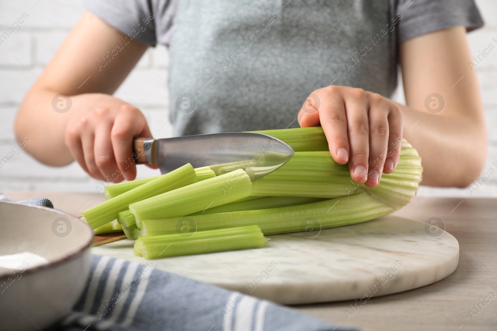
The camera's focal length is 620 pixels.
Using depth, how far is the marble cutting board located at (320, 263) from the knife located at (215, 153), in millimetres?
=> 146
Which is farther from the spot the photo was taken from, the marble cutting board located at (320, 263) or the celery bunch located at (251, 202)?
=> celery bunch
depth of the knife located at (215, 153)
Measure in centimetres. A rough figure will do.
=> 54
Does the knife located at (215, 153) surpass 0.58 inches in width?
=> Yes.
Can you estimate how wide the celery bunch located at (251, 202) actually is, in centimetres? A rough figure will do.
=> 10
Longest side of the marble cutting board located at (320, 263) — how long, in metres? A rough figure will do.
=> 0.27
